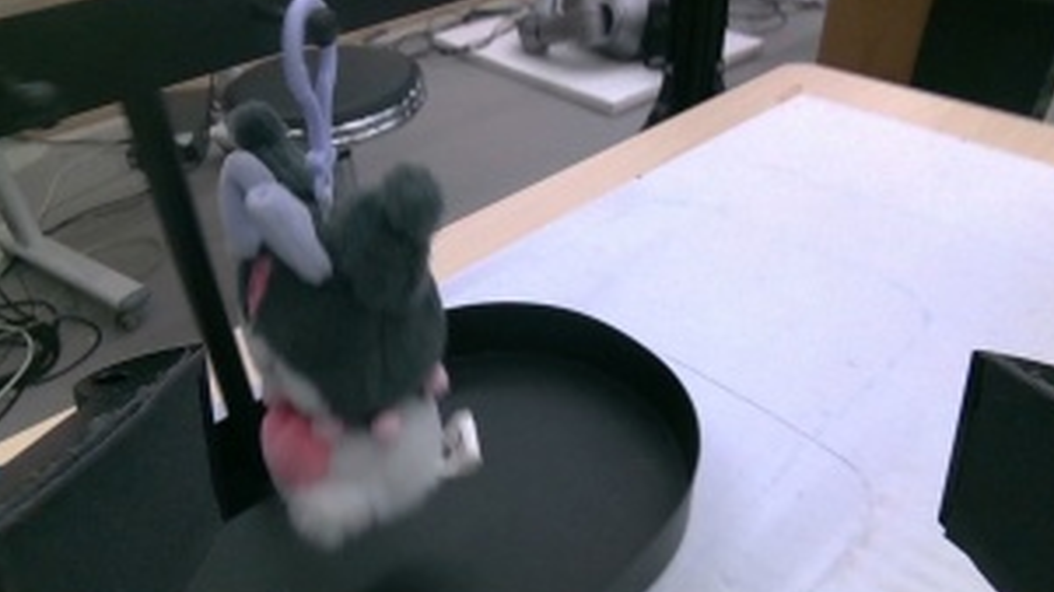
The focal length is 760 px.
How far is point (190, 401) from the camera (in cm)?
8.4
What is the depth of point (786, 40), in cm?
246.8
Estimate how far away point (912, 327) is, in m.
0.37
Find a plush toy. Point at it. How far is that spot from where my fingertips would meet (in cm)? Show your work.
Where the fingertips would meet: pixel (569, 386), depth ≈ 11.4 cm
Plush toy: pixel (341, 306), depth ≈ 21.9 cm
Forward = object depth − fingertip depth = 21.9 − 11.4 = 10.5 cm
Right of the fingertips ≈ -5.7 cm
Down from the fingertips ≈ -1.6 cm
Total distance = √(forward² + right² + down²) = √(10.5² + (-5.7)² + (-1.6)²) = 12.1 cm
